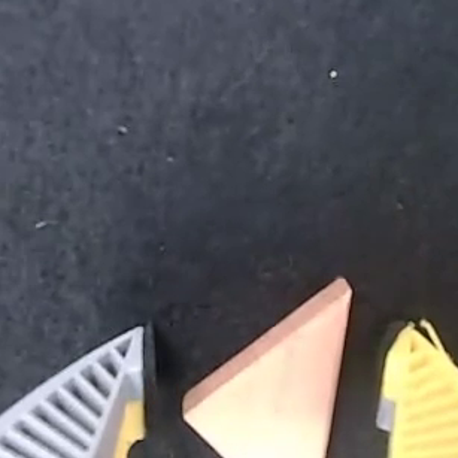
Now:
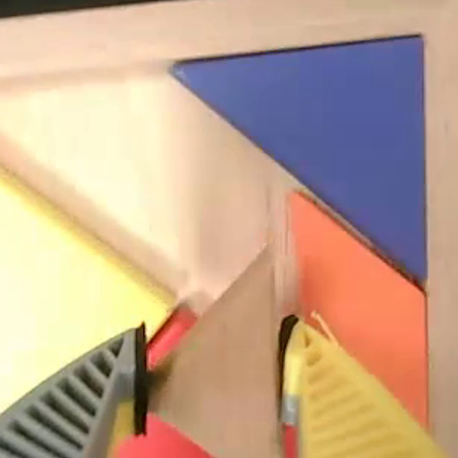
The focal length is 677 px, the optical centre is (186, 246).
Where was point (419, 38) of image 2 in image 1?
out of view
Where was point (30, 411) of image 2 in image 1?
on the gripper
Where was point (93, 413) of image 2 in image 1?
on the gripper
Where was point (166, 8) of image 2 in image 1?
out of view
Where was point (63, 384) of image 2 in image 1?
on the gripper
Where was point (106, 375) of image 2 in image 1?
on the gripper
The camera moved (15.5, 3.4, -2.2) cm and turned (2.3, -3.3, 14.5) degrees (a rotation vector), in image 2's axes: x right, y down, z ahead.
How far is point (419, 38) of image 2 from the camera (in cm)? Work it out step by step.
Same point in image 1: out of view, so can't triangulate
Depth by eye ≈ 12.5 cm
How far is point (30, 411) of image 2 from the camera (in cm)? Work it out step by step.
Same point in image 1: it moves with the camera, so can't triangulate
Depth by eye ≈ 10.1 cm
